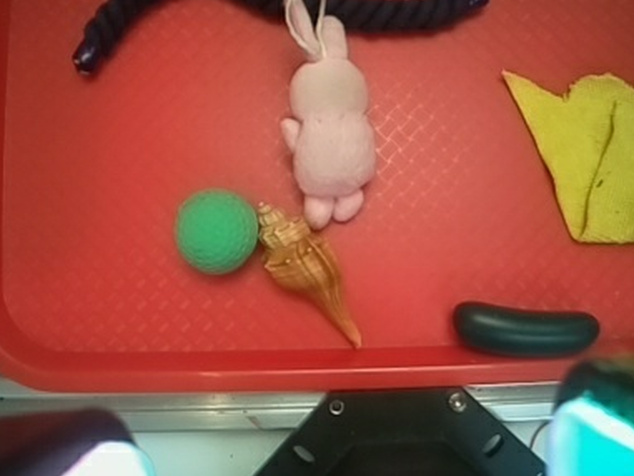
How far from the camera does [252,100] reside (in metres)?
0.285

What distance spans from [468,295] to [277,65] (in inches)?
6.04

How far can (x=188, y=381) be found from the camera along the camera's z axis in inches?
10.49

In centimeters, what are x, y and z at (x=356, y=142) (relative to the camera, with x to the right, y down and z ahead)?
(1.8, -4.4, 25.0)

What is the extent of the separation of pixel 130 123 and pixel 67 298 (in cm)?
9.5

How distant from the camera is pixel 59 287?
0.284 meters

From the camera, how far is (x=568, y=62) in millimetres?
280

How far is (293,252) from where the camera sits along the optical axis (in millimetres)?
255

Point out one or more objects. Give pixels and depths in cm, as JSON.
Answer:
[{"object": "tray", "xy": [54, 290], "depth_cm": 28.4}]

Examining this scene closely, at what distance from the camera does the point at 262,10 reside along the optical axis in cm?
28.4

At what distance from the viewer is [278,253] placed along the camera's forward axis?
25.7 cm

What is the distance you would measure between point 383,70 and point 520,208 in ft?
0.329

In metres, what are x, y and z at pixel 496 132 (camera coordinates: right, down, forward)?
(0.093, -0.055, 0.279)

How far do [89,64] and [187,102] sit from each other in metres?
0.052

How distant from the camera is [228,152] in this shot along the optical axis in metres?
0.284
